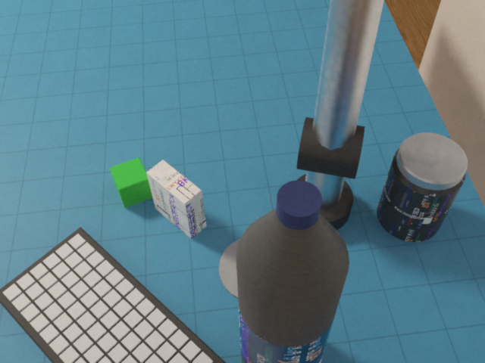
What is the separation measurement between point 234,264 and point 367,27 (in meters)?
0.331

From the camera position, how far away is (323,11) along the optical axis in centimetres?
98.9

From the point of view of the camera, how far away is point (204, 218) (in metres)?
0.690

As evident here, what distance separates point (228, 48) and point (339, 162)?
420 mm

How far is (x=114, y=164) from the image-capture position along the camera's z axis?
773 mm

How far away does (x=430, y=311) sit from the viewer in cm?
62.9

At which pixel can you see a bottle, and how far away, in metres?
[289,279], 0.376 metres

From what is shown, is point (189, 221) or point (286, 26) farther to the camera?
point (286, 26)

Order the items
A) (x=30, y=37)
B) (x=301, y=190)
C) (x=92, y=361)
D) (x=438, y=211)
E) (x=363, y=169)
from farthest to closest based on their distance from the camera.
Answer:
(x=30, y=37) > (x=363, y=169) > (x=438, y=211) > (x=92, y=361) > (x=301, y=190)

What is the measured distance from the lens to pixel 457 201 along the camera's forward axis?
2.375 ft

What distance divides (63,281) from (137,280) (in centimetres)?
8.9

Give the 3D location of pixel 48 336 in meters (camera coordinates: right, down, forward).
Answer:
(-0.220, 0.176, 0.600)

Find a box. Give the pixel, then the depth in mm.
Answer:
(177, 199), 637 mm

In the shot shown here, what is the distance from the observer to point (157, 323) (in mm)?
608

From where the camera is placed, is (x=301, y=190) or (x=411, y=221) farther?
(x=411, y=221)

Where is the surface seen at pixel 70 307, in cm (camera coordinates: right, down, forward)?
(-20.3, 14.9, 62.4)

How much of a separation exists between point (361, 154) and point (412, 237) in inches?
6.24

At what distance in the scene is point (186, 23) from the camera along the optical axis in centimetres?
97.5

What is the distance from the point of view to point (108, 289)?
634 millimetres
